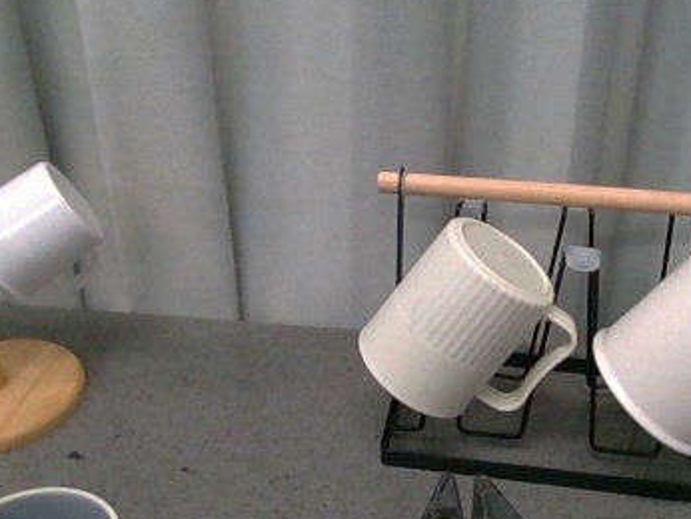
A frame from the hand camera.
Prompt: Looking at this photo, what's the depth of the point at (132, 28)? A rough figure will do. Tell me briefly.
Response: It's roughly 56 centimeters from the lens.

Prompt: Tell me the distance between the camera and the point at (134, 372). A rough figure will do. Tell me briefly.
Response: Roughly 62 centimeters from the viewpoint.

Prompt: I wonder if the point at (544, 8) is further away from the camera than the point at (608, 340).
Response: Yes

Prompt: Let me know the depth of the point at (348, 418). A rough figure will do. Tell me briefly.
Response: Estimated at 56 centimeters.

